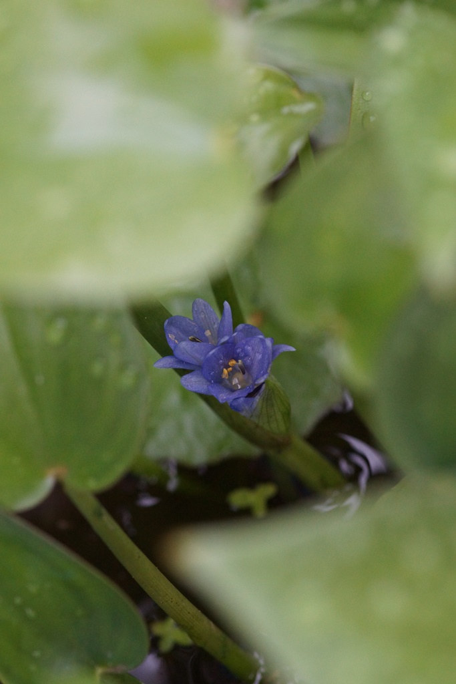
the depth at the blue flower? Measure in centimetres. The blue flower is at a depth of 22 cm.
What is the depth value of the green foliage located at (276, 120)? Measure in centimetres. The green foliage located at (276, 120) appears at a camera distance of 22 cm.
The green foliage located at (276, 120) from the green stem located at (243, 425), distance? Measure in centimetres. Measured in 3D, the distance from the green foliage located at (276, 120) to the green stem located at (243, 425) is 7 cm.
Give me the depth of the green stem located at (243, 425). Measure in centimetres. Measured from the camera, the green stem located at (243, 425) is 23 cm away.
